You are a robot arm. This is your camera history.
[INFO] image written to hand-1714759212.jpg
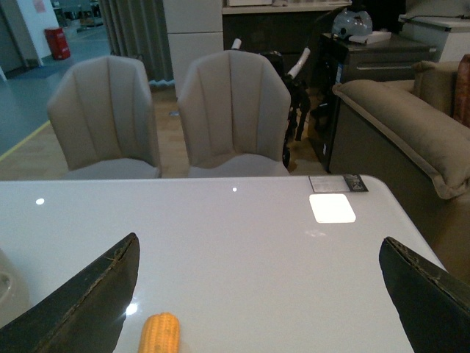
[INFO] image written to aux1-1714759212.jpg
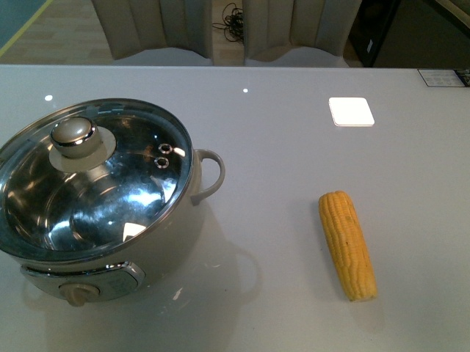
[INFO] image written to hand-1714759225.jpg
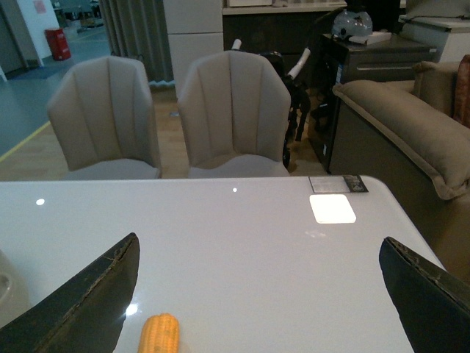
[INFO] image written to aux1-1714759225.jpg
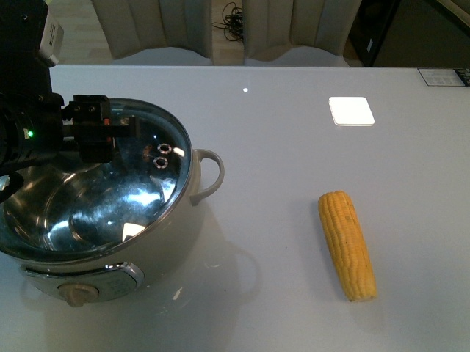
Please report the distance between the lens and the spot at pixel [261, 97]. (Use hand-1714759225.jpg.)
About 1.114 m
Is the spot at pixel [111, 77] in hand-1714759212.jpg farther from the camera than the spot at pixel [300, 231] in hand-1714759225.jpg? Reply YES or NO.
YES
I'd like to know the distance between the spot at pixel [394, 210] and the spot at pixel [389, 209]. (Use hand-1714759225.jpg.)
About 0.010 m
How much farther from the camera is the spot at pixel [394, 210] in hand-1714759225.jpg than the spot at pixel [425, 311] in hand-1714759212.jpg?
0.603 m
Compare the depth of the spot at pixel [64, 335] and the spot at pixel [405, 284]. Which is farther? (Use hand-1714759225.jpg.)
The spot at pixel [405, 284]
